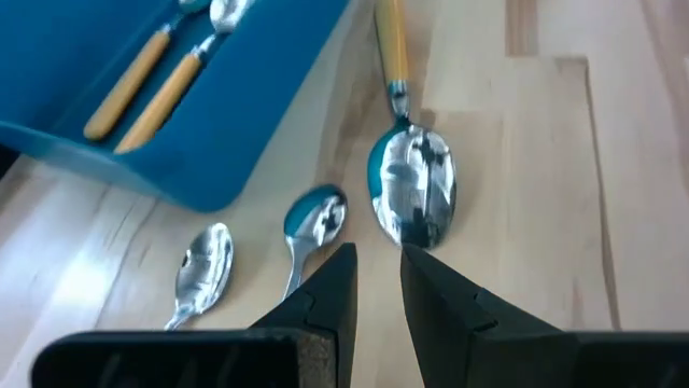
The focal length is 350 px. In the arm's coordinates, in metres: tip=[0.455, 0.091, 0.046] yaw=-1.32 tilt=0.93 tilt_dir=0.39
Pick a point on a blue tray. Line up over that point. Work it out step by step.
Blue tray: at (72, 41)
Going straight down, the gripper lands at: (392, 301)
Offset right in the image ≈ -0.214 m
Offset up in the image ≈ 0.186 m
Image right, in the arm's axes = (cos(yaw), sin(yaw)) = (cos(-1.32), sin(-1.32)) = (0.248, -0.969)
Image up, in the arm's axes = (-sin(yaw), cos(yaw)) = (0.969, 0.248)
Move = offset right × image right + offset up × image up = -0.214 × (0.248, -0.969) + 0.186 × (0.969, 0.248) = (0.127, 0.253) m
Goal = tip + move = (0.455, 0.091) + (0.127, 0.253) = (0.582, 0.344) m
Distance to move = √(0.127² + 0.253²) = 0.283 m
Lined up before the move (within 0.02 m)? 0.283 ≥ 0.02, so no
